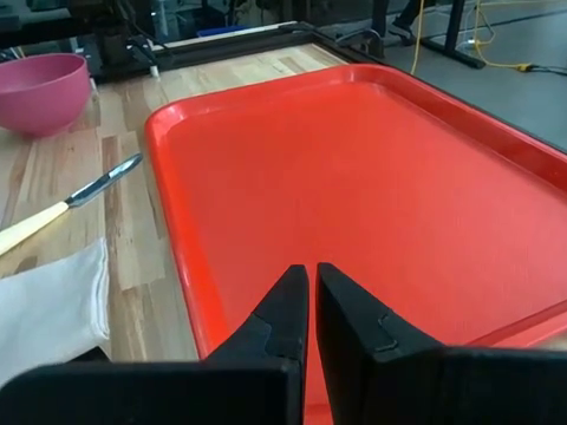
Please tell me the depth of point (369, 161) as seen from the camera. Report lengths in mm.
Around 406 mm
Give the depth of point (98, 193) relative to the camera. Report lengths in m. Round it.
Around 0.39 m
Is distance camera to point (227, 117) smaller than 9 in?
No
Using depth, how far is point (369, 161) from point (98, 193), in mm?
Around 285 mm
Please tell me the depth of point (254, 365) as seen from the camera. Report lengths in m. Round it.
Around 0.03 m
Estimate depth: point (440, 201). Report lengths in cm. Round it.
Around 35 cm
